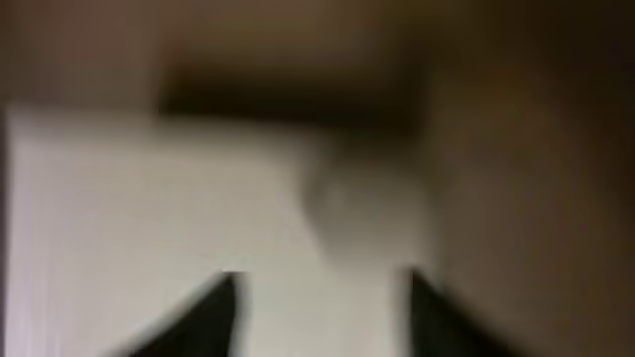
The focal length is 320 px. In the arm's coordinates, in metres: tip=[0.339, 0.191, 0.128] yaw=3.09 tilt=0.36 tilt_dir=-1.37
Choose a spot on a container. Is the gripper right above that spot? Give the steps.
Container: at (118, 218)
Where the gripper would land: (334, 209)
Offset right in the image ~ -0.176 m
Offset up in the image ~ -0.012 m
Image right, in the arm's axes = (cos(yaw), sin(yaw)) = (cos(3.09), sin(3.09)) = (-0.999, 0.052)
Image up, in the arm's axes = (-sin(yaw), cos(yaw)) = (-0.052, -0.999)
Move = offset right * image right + offset up * image up = -0.176 * (-0.999, 0.052) + (-0.012) * (-0.052, -0.999) = (0.176, 0.003) m
New position = tip + move = (0.339, 0.191) + (0.176, 0.003) = (0.515, 0.194) m
Length of the move = sqrt(0.176**2 + 0.003**2) = 0.176 m
Lined up (within 0.02 m)? 0.176 >= 0.02, so no
